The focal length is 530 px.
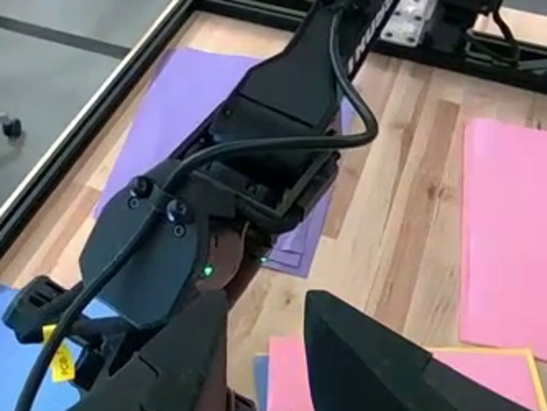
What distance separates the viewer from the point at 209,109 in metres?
0.685

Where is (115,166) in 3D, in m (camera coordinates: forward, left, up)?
(0.620, 0.189, 0.046)

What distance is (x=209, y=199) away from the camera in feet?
0.839

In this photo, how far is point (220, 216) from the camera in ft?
0.862

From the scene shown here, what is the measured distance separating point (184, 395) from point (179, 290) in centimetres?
18.9

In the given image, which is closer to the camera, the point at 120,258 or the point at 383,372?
the point at 383,372

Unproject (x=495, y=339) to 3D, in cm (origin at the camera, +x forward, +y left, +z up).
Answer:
(52.0, -20.6, -12.6)

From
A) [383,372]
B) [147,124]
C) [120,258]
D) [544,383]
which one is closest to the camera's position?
[383,372]

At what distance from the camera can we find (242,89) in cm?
31.9

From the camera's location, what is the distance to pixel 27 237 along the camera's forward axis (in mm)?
554

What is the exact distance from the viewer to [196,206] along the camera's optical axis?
0.814 ft

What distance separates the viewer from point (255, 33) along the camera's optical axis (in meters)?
0.783

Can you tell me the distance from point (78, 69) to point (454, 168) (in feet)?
5.676

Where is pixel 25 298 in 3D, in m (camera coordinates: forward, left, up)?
(0.310, 0.153, -0.057)

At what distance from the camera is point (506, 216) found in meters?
0.609

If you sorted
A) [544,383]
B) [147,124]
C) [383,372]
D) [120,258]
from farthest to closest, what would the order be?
1. [147,124]
2. [544,383]
3. [120,258]
4. [383,372]

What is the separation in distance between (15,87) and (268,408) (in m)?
1.864

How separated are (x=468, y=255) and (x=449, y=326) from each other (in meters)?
0.088

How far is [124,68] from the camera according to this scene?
0.707m

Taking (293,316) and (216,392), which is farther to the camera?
(293,316)

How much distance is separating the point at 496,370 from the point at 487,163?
10.06 inches

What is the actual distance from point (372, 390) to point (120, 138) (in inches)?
24.36

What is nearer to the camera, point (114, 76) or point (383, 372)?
point (383, 372)
